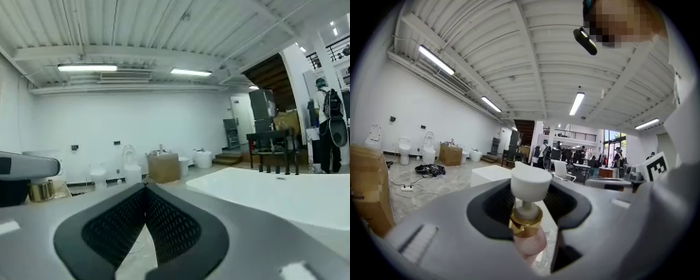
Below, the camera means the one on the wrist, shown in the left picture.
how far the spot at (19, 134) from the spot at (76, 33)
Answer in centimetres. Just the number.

242.0

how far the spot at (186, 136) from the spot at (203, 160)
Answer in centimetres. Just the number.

88.8

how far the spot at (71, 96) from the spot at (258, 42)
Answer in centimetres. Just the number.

493.9

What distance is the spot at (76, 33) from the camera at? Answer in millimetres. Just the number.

1527

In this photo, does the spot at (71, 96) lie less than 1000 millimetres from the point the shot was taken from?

No.

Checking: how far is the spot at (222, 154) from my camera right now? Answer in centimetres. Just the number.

480.2

